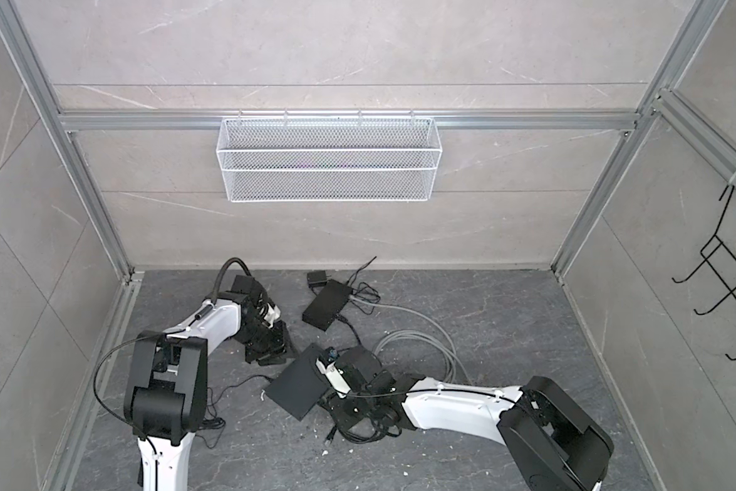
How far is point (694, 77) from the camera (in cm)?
84.7
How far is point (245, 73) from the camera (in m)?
0.882
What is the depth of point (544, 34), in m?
0.837
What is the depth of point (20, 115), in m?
0.849
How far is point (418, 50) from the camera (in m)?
0.850
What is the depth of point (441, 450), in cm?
91.1
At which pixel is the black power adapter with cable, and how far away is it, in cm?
(316, 279), 120.0 cm
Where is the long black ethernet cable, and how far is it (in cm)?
(338, 315), 112.3 cm
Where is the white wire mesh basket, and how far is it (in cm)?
(254, 167), 95.9 cm
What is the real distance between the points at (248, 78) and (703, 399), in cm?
103.5
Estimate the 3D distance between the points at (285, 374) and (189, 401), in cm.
44.5
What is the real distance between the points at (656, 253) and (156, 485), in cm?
103.1
